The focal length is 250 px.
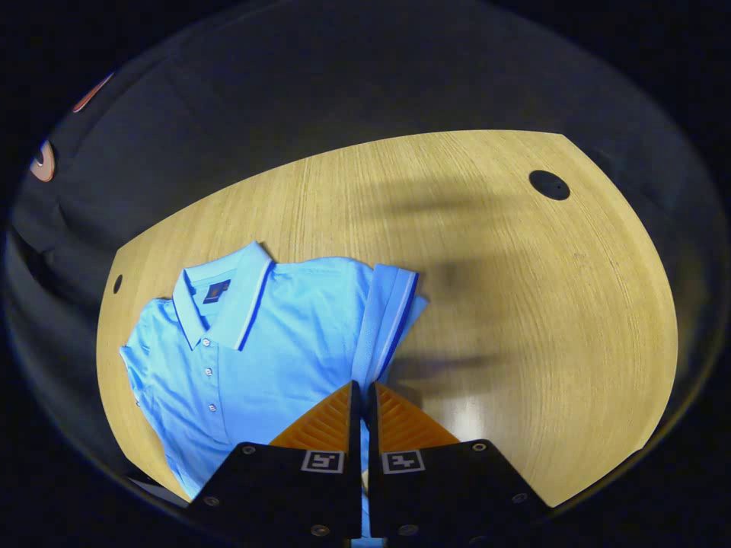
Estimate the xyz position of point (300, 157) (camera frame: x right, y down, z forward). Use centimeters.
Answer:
(-9.2, -19.1, 30.6)

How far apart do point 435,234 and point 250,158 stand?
0.931ft

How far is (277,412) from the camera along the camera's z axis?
0.551 ft

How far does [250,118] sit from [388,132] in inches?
7.09

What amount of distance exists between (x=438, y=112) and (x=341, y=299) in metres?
0.281

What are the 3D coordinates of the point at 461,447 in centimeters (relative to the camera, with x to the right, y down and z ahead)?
(3.4, 6.8, 5.9)

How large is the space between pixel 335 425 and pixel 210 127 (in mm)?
360

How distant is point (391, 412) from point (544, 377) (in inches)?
5.15

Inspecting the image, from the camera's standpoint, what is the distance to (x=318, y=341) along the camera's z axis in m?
0.184

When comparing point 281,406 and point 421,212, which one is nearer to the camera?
point 281,406

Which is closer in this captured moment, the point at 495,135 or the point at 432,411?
the point at 432,411

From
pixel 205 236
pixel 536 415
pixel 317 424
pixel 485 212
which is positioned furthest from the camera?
pixel 205 236

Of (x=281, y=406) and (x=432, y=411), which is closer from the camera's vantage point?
(x=432, y=411)

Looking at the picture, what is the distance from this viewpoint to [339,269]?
204mm

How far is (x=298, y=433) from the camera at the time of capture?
3.07 inches

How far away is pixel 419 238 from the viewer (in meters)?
0.210

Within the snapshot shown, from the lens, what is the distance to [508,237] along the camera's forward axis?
7.43 inches

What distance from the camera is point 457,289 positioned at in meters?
0.183

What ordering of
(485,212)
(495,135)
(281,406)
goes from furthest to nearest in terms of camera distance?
(495,135) → (485,212) → (281,406)

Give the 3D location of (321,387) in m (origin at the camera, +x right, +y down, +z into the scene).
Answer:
(-0.034, 0.100, 0.171)

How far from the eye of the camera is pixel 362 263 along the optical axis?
0.210m

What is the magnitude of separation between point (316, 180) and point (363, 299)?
0.616 ft

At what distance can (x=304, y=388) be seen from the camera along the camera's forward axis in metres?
0.173
